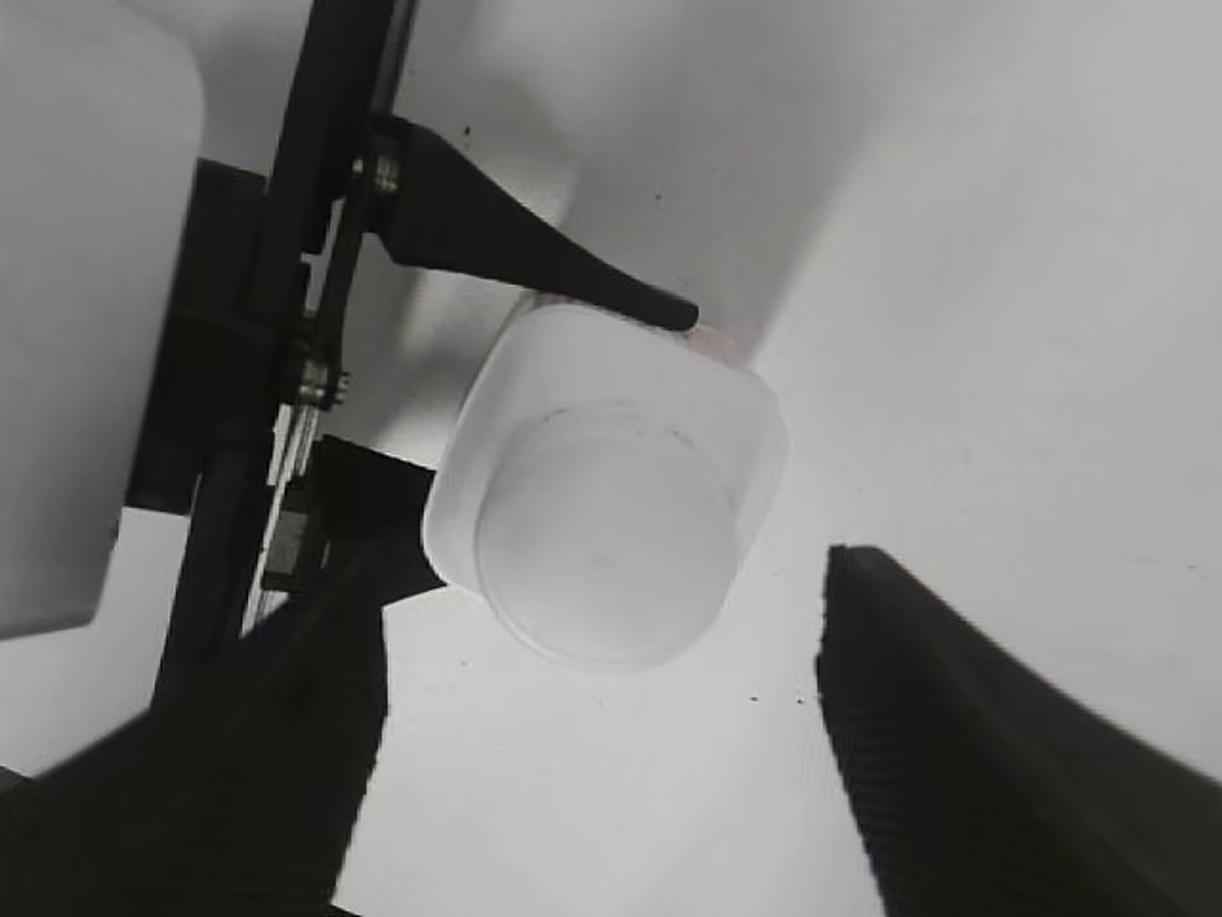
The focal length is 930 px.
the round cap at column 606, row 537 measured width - 38 millimetres
